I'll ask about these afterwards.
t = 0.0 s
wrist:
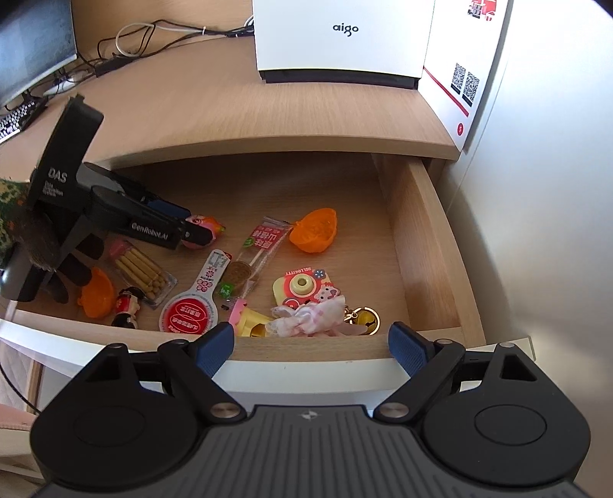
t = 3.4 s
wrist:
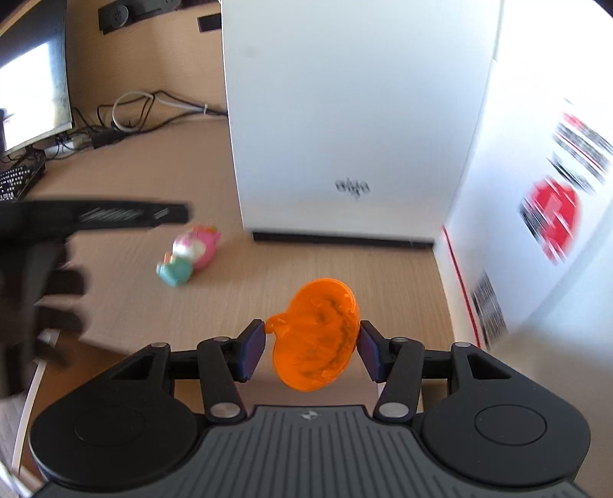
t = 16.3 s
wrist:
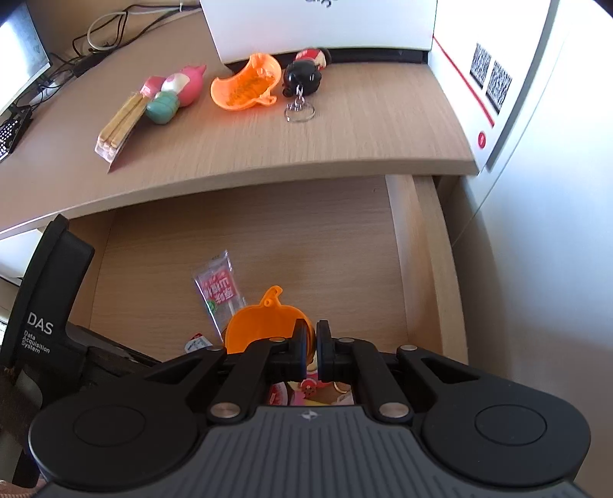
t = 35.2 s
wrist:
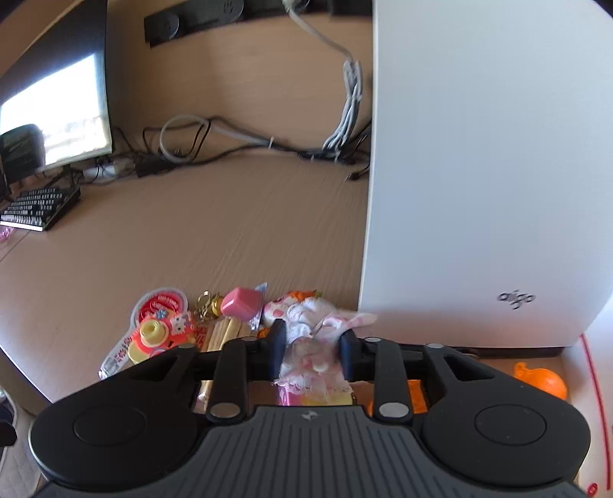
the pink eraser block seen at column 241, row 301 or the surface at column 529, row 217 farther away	the pink eraser block seen at column 241, row 301
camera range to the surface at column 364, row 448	0.044 metres
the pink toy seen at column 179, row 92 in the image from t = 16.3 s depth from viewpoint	0.211 metres
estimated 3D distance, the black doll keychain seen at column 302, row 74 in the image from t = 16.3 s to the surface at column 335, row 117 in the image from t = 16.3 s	0.047 metres
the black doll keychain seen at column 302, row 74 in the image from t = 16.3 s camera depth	0.198 metres
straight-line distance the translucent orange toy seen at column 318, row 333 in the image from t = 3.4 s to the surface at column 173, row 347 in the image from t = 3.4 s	0.152 metres
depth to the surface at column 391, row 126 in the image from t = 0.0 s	0.252 metres
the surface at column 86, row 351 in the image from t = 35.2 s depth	0.215 metres
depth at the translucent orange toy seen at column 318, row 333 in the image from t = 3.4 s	0.122 metres
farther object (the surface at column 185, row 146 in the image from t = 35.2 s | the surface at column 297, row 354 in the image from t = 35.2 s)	the surface at column 185, row 146 in the image from t = 35.2 s
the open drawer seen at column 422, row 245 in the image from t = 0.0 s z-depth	0.232 metres
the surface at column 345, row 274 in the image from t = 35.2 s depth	0.298 metres
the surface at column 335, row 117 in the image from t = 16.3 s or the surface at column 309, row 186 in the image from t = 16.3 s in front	the surface at column 335, row 117 in the image from t = 16.3 s
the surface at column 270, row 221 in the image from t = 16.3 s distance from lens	0.310 metres
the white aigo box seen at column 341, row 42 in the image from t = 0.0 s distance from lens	0.274 metres
